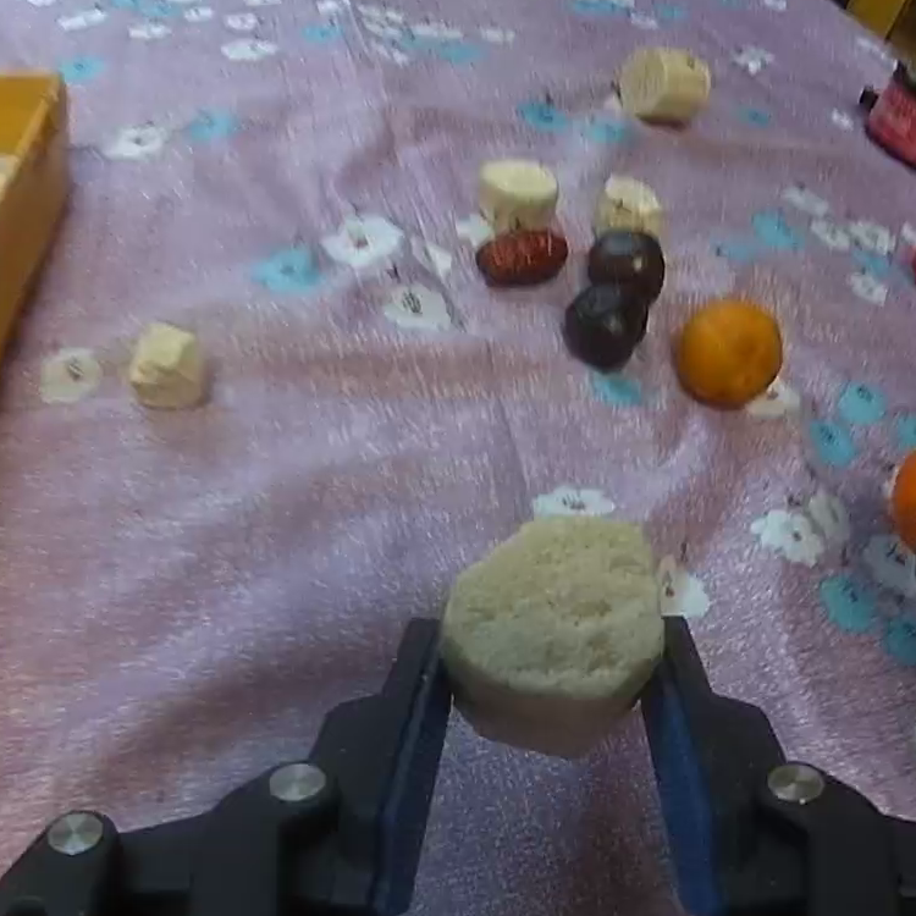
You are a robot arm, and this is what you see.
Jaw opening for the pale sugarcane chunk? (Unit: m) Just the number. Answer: 0.031
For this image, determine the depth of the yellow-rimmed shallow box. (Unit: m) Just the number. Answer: 0.173
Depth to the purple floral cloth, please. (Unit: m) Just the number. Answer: 0.164
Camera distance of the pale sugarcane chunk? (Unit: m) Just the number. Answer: 0.098
